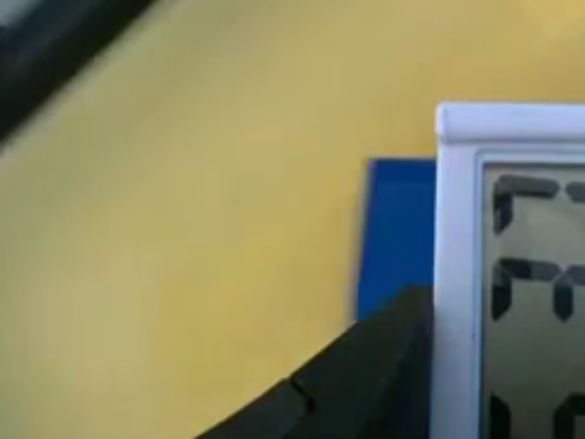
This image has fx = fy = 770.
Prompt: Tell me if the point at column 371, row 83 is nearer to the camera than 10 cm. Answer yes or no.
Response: No.

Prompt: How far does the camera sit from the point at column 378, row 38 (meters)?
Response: Around 0.218 m.

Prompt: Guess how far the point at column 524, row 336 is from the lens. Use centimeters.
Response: Around 9.5 cm.

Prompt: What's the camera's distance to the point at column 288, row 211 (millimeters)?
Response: Around 224 mm.

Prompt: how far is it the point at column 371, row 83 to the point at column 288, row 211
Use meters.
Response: Around 0.043 m.

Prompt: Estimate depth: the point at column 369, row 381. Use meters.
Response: Around 0.076 m.

